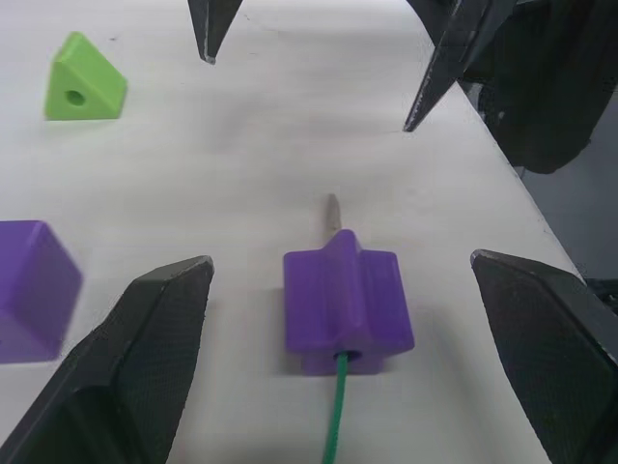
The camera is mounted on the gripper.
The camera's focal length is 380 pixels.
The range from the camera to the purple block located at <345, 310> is 9 cm.
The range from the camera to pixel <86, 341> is 6 cm.
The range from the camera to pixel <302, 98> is 20 cm.
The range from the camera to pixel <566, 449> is 7 cm.
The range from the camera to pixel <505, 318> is 9 cm.
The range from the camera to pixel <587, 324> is 6 cm.
